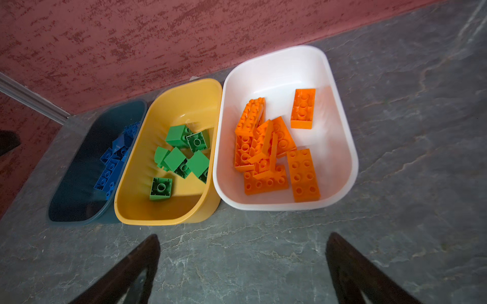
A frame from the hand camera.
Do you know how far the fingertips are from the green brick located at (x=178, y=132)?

Estimated at 27.3 centimeters.

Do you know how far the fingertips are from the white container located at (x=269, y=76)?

Estimated at 29.3 centimeters.

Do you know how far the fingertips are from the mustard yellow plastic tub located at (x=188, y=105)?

Estimated at 33.1 centimeters.

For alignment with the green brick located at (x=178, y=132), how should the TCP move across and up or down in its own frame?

You'd move 11.5 centimeters to the left and 3.6 centimeters down.

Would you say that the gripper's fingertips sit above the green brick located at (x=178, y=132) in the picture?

No.

